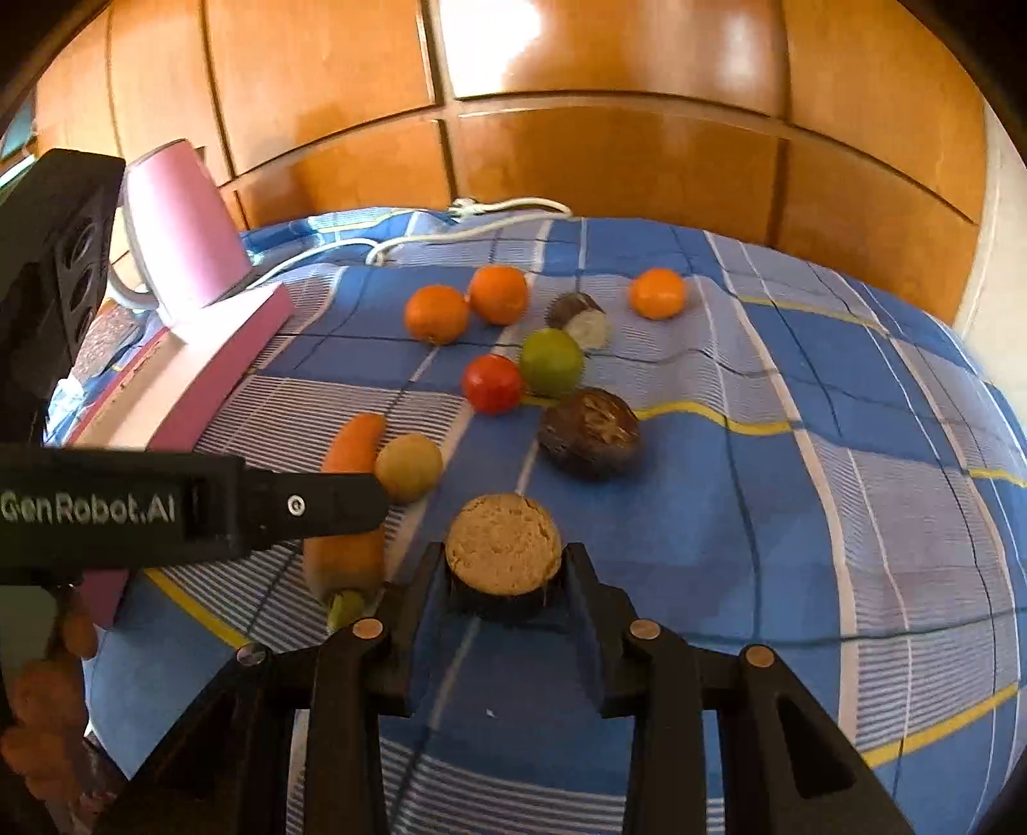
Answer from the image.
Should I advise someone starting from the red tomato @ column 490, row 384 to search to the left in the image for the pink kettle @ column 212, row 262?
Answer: yes
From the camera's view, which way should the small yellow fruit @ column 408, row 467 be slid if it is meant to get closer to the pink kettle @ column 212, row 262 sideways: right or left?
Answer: left
